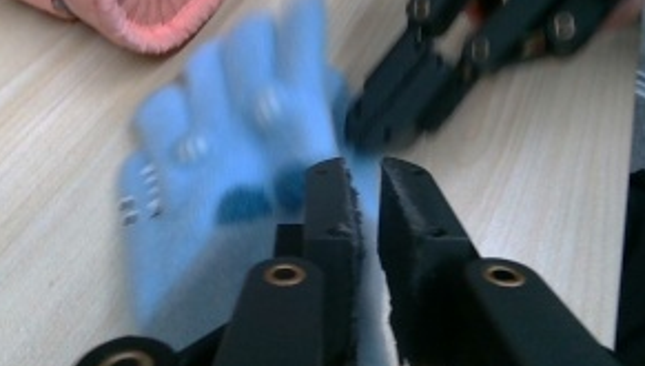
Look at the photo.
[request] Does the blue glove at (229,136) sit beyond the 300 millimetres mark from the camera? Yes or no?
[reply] no
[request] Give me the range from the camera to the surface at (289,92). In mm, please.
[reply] 139 millimetres
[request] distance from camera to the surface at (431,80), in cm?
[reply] 14.9 centimetres
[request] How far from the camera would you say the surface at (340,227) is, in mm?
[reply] 84 millimetres
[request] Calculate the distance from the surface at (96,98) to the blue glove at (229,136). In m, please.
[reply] 0.063 metres
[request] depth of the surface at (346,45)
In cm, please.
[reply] 21.0 centimetres
